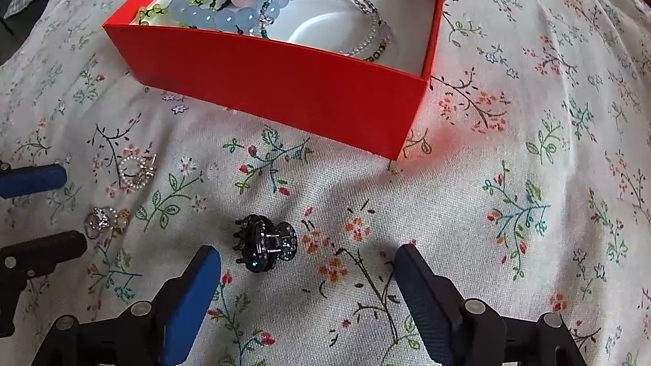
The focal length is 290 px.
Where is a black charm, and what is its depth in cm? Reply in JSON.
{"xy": [263, 241], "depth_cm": 10.9}
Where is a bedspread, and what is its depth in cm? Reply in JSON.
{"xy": [535, 183], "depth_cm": 12.0}
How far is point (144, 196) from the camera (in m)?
0.137
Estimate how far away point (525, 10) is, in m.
0.175
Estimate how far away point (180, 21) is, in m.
0.134
